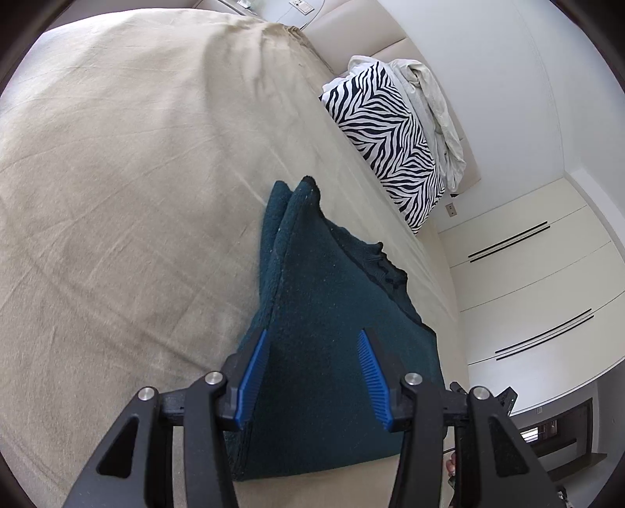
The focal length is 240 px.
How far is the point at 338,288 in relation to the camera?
0.782 feet

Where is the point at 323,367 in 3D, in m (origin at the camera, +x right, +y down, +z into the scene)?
(0.009, 0.079, 0.182)

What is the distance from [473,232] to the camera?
81.38 inches

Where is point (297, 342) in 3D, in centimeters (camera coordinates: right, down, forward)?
(-1.1, 5.4, 17.1)

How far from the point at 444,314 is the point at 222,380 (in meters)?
0.84

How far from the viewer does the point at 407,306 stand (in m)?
0.42

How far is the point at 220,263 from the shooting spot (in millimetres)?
149

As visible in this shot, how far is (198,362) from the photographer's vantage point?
0.372 feet

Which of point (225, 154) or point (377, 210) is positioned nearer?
point (225, 154)

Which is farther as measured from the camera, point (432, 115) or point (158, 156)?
point (432, 115)

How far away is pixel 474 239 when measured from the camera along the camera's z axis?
6.639 feet

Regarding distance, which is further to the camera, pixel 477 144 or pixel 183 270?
pixel 477 144

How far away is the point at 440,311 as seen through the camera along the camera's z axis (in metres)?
0.69

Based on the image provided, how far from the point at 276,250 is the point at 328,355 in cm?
9.6

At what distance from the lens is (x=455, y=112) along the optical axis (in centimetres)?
131.5

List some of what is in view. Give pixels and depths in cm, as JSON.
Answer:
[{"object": "dark teal knitted sweater", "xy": [332, 313], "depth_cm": 21.6}, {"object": "zebra-striped pillow", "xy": [386, 136], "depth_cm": 62.8}, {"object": "crumpled white cloth", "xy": [434, 104], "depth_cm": 66.6}, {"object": "beige bed sheet", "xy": [137, 176], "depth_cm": 11.0}]

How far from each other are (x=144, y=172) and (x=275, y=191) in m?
0.12

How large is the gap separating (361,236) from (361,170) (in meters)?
0.27
